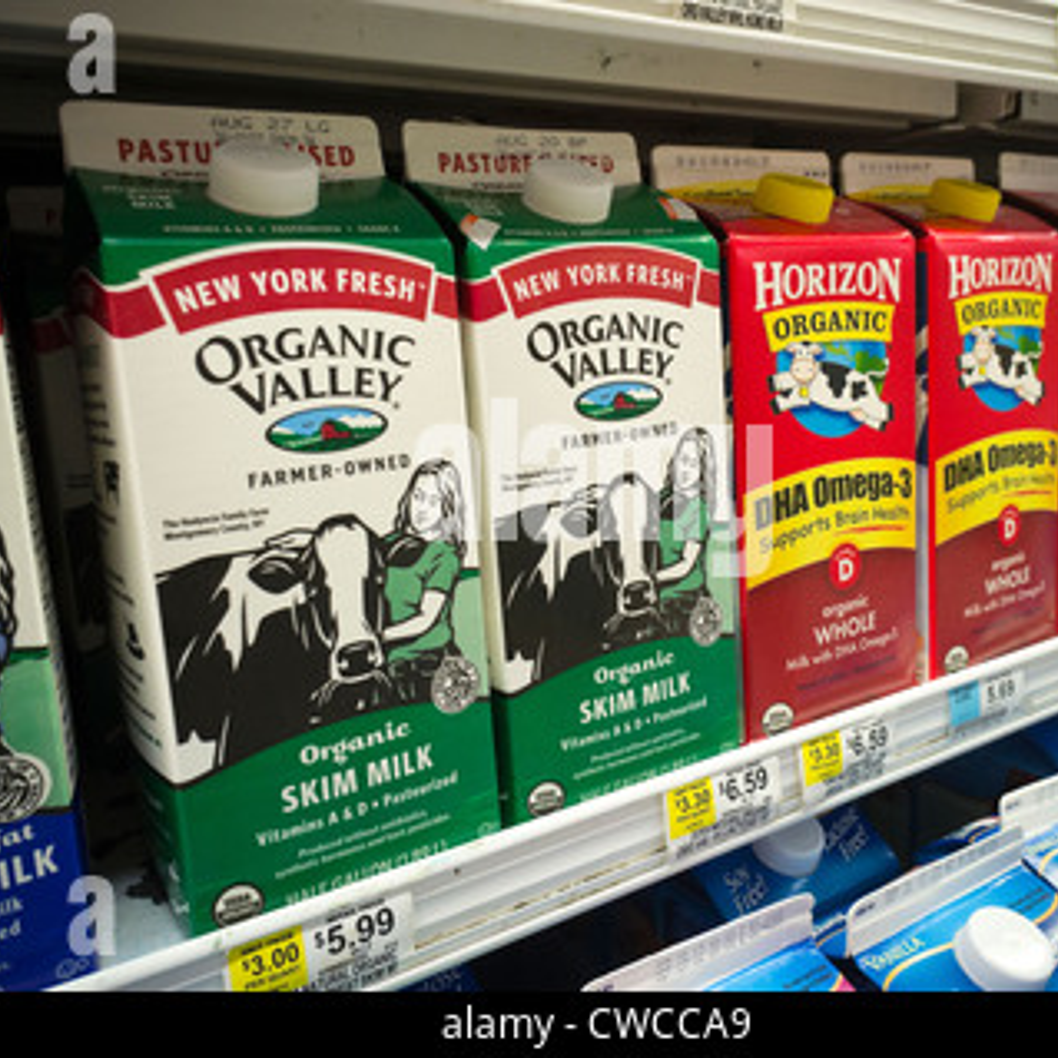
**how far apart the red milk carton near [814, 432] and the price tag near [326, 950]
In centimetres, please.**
26.4 cm

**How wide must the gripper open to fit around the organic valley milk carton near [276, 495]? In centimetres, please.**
11.5 cm

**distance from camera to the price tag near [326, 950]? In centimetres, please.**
37.8 cm

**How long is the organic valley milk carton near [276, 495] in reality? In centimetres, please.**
24.4 cm

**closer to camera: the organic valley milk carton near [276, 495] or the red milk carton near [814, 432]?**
the organic valley milk carton

